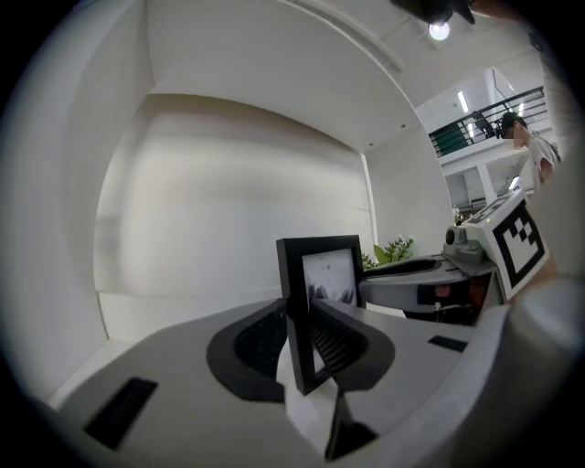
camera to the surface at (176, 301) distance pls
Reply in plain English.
The distance from the camera to the surface at (176, 301) is 20.6 centimetres.
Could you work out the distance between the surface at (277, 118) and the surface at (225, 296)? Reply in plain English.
Going straight from the surface at (277, 118) to the surface at (225, 296) covers 50.3 centimetres.
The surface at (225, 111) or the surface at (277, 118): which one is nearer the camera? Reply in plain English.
Of the two, the surface at (225, 111) and the surface at (277, 118), the one nearest the camera is the surface at (225, 111).
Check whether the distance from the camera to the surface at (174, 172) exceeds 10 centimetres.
yes
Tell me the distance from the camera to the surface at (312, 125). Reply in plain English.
The camera is separated from the surface at (312, 125) by 34.8 centimetres.
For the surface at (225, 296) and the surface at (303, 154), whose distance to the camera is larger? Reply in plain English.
Given the surface at (225, 296) and the surface at (303, 154), the farther one from the lens is the surface at (303, 154).
